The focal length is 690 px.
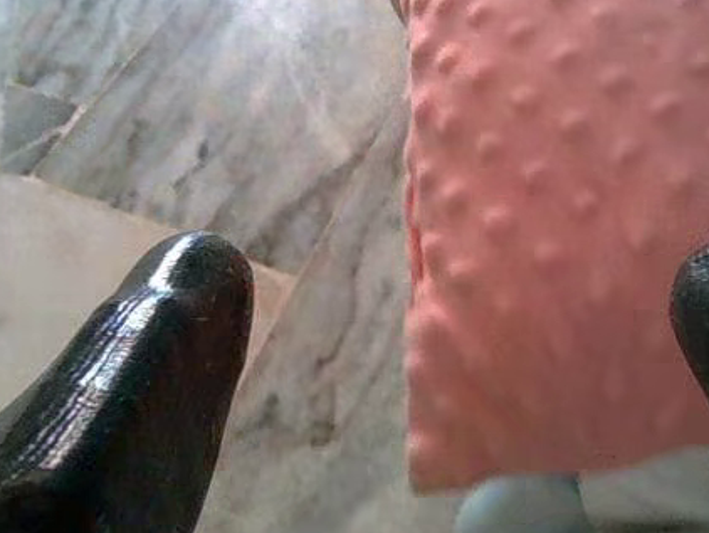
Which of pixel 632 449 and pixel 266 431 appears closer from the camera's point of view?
pixel 632 449

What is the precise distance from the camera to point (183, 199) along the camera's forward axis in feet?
2.16

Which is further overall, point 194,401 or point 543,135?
point 543,135

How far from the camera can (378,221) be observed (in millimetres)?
614

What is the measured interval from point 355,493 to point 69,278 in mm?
324

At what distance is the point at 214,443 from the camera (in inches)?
3.63

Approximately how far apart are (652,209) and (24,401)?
0.16 m

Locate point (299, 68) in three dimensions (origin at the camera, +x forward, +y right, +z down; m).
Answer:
(0.716, -0.057, -0.211)

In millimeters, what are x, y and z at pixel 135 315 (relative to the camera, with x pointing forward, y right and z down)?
(76, -23, 5)

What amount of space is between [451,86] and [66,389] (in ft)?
0.61

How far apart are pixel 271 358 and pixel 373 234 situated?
140 mm

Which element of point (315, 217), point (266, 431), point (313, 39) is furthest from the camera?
point (313, 39)

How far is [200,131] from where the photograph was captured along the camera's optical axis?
695 mm

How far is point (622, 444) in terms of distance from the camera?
177 millimetres

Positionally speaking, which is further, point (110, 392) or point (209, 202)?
point (209, 202)

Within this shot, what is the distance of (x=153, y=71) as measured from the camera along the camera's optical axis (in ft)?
2.44

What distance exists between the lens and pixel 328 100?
691 millimetres

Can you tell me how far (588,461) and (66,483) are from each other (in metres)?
0.15

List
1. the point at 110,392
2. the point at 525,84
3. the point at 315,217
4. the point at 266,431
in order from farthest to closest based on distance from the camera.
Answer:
the point at 315,217 → the point at 266,431 → the point at 525,84 → the point at 110,392

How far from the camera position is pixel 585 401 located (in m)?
0.18

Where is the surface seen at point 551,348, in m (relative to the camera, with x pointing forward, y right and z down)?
(0.182, 0.054, 0.022)

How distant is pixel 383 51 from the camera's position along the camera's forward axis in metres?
0.71

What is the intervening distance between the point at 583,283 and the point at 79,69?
0.72 meters
